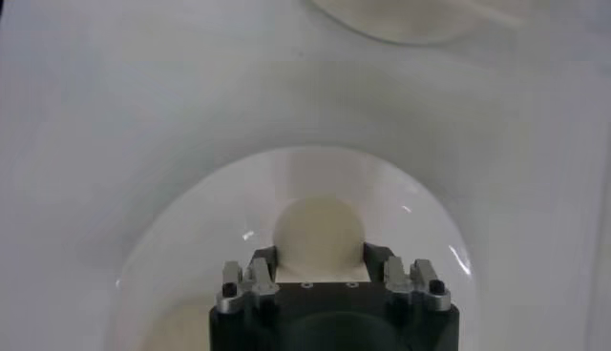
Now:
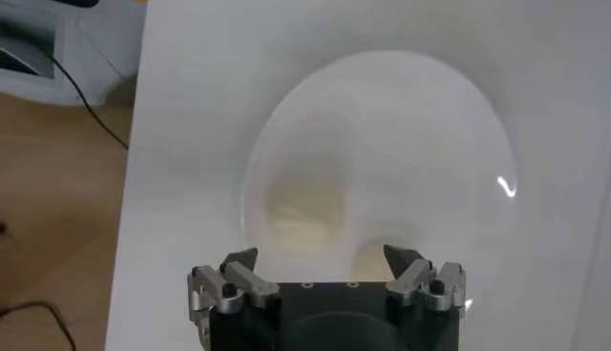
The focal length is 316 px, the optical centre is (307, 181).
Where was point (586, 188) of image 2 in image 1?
[566, 285]
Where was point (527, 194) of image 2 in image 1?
[494, 297]
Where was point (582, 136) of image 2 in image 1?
[556, 224]
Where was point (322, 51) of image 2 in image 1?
[223, 141]
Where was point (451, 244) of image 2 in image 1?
out of view
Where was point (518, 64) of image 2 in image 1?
[473, 144]
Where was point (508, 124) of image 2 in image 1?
[465, 215]
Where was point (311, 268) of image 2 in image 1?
out of view
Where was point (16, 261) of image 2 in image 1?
out of view
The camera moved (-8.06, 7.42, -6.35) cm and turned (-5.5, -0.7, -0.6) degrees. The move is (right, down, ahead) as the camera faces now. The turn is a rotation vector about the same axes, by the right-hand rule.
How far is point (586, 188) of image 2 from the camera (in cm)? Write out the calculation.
Match in image 1: (566, 285)
Lens distortion: small
With the camera's turn undone = (566, 285) rotated by (5.5, 0.7, 0.6) degrees = (564, 256)
Parallax in y = 256 − 188 = 68 px
Pixels from centre = 256 − 181 = 75 px
Depth = (focal length × move down − pixels from centre × move ahead) ÷ parallax = (316 × 7.42 − 75 × (-6.35)) ÷ 68 = (2344.72 − (-476.25)) ÷ 68 = 2820.97 ÷ 68 = 41.5 cm
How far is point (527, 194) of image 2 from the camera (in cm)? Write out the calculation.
Match in image 1: (494, 297)
Lens distortion: small
With the camera's turn undone = (494, 297) rotated by (5.5, 0.7, 0.6) degrees = (492, 266)
Parallax in y = 266 − 194 = 72 px
Pixels from centre = 266 − 181 = 85 px
Depth = (focal length × move down − pixels from centre × move ahead) ÷ parallax = (316 × 7.42 − 85 × (-6.35)) ÷ 72 = (2344.72 − (-539.75)) ÷ 72 = 2884.47 ÷ 72 = 40.1 cm
